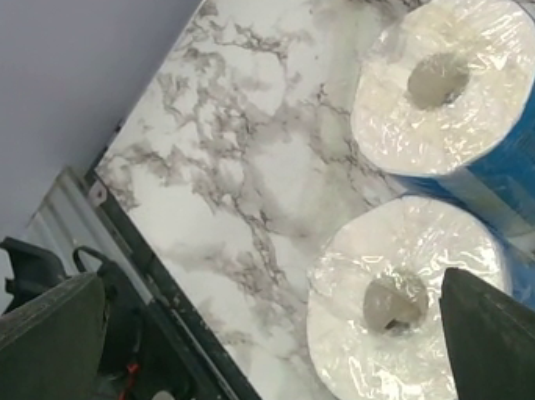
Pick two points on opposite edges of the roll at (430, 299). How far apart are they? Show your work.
Actual span ≈ 10.8 cm
Edge pixels: (335, 395), (496, 234)
Span in the image = sqrt((496 - 335)^2 + (395 - 234)^2) = 228 px
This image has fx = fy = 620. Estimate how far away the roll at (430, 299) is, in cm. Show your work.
Distance from the camera = focal length * actual span / span in the image = 620 * 10.8 / 228 = 29.4 cm
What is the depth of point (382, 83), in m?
0.345
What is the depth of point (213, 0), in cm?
68.3
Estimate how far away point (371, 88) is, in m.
0.350
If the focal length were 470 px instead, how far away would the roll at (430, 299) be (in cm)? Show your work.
Distance from the camera = focal length * actual span / span in the image = 470 * 10.8 / 228 = 22.3 cm
